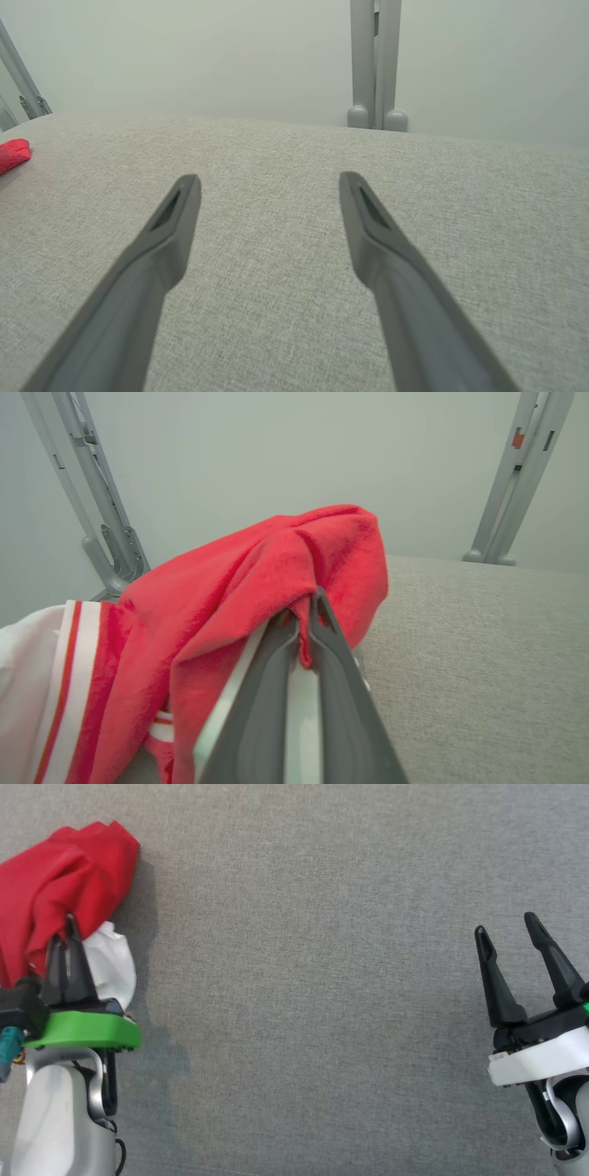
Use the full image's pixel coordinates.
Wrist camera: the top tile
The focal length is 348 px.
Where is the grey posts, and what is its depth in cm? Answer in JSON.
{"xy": [361, 10], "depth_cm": 55.4}
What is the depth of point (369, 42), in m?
0.576
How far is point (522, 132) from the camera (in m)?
0.530
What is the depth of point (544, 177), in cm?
24.7
